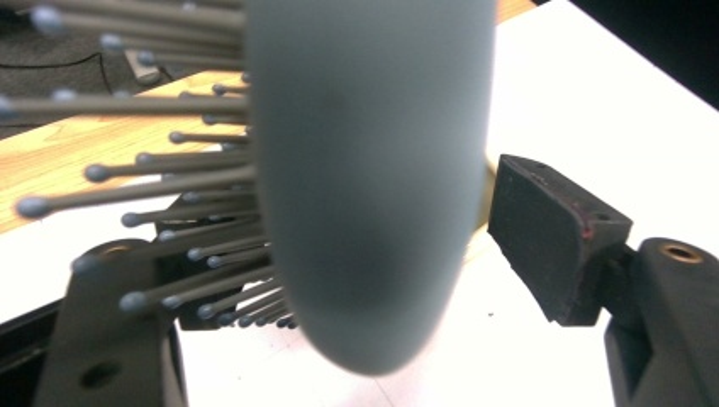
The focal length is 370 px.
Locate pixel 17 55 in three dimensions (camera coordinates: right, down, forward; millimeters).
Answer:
(-1068, -465, 1144)

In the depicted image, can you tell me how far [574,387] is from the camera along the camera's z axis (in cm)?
21.5

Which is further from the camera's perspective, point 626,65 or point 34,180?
point 626,65

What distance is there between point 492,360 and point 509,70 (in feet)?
0.86

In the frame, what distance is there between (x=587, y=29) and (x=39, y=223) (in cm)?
50.8

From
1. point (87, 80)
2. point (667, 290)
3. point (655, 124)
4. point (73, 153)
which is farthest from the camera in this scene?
point (87, 80)

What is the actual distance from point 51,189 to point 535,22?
0.46 m

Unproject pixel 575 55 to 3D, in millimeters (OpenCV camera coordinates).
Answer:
(215, -149, 365)

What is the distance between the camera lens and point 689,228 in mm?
279

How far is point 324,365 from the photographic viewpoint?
0.679 ft

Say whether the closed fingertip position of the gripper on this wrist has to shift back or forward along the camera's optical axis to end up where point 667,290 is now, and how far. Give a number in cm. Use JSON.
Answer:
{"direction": "back", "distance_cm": 4.4}

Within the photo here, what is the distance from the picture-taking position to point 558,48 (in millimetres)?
367

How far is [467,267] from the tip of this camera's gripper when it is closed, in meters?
0.16

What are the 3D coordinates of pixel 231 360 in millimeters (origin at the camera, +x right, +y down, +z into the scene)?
(-71, 87, 203)

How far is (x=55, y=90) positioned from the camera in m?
1.09

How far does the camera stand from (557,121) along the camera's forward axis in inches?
12.54

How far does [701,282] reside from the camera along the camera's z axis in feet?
0.22

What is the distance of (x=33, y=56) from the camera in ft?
3.76

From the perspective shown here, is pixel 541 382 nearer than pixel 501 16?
Yes

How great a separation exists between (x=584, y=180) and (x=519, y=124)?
68mm

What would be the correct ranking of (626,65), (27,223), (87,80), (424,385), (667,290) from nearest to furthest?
(667,290)
(424,385)
(27,223)
(626,65)
(87,80)

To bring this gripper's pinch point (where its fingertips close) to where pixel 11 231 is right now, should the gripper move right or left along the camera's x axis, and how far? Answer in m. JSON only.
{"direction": "left", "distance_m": 0.220}

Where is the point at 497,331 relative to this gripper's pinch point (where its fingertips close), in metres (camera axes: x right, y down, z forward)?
(0.080, 0.083, 0.118)

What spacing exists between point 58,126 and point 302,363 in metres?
0.27

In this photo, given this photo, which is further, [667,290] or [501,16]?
[501,16]

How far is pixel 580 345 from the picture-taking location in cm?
22.7

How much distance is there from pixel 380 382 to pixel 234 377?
8.0cm
